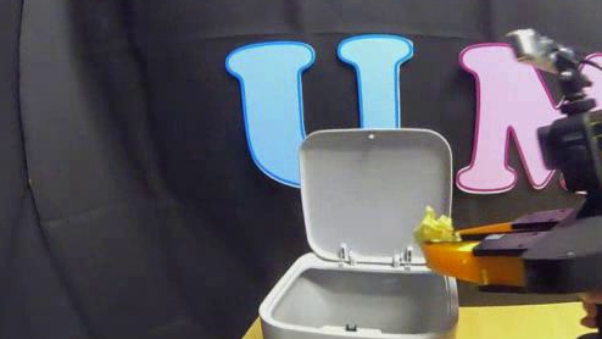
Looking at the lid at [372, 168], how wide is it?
19.7 centimetres.

